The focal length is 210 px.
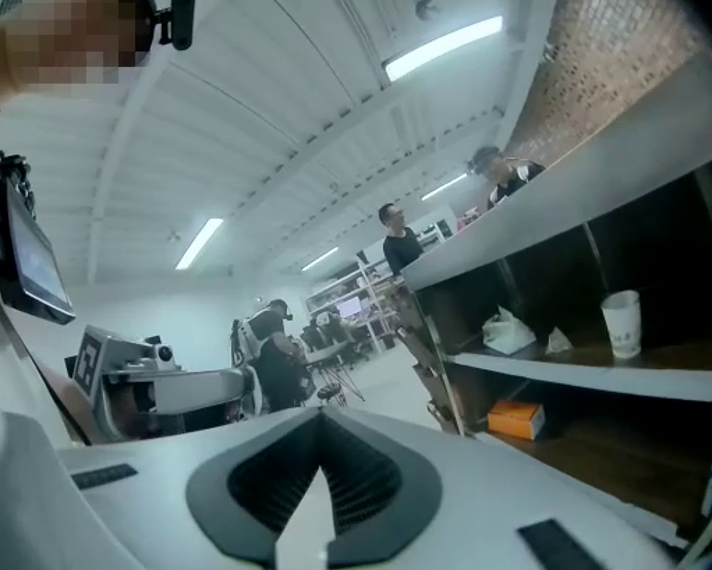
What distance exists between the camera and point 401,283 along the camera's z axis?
2.374ft

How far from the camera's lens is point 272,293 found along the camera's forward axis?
13.877 feet

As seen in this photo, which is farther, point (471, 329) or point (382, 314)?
point (382, 314)

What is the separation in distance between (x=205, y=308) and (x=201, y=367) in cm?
100.7

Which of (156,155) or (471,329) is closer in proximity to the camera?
(471,329)

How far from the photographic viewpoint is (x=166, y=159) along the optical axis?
4.099 ft

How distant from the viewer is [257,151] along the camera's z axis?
1782mm

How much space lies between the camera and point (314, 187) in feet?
9.121

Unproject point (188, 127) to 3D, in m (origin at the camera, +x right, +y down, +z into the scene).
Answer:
(-1.258, -1.292, 1.144)

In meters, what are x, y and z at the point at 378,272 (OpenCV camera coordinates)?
(0.453, -0.255, 4.293)

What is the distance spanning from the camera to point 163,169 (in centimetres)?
130.7

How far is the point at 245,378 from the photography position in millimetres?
140

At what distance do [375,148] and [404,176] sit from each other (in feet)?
3.254

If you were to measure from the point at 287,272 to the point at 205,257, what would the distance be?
6.587 ft

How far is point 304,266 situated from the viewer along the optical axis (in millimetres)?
4701

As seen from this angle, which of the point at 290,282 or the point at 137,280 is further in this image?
the point at 290,282

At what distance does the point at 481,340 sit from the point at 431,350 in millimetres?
163
